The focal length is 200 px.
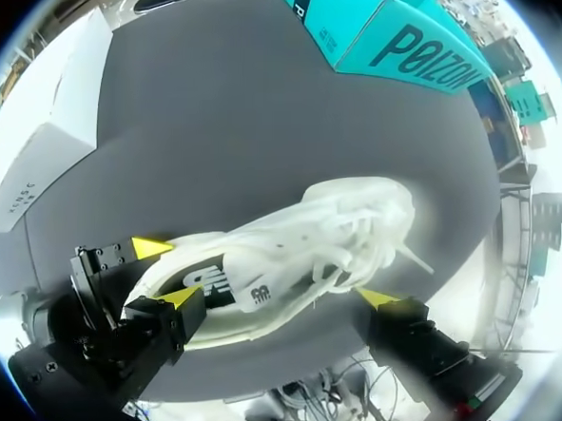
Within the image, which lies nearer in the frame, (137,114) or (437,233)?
(137,114)

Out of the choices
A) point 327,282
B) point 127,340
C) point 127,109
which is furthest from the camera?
point 127,109

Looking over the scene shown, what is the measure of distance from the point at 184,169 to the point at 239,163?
6.0cm

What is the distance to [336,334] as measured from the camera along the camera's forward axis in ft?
0.718

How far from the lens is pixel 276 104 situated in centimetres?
21.7

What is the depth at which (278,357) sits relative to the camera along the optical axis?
0.204 meters

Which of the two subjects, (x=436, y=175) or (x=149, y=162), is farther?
(x=436, y=175)

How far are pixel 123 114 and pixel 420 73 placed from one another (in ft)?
1.559

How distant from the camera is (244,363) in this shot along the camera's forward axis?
0.644ft

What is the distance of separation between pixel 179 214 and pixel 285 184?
11.8 cm

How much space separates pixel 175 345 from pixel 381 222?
180mm

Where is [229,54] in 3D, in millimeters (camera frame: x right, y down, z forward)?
(-70, -216, 209)

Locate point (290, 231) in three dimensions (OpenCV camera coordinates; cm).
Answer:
(0.7, 1.6, 15.7)

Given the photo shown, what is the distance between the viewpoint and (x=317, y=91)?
0.228m

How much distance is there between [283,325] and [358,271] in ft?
0.361

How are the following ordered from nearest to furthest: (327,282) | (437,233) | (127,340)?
1. (127,340)
2. (327,282)
3. (437,233)

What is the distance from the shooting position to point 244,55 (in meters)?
0.212

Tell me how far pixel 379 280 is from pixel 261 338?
0.168m

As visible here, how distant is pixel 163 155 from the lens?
19.1 cm

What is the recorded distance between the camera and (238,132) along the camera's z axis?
0.681 feet

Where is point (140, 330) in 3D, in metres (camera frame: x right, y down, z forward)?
(-0.052, 0.043, 0.050)

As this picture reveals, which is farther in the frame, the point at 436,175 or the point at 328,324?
the point at 436,175

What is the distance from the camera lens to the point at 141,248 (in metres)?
0.145
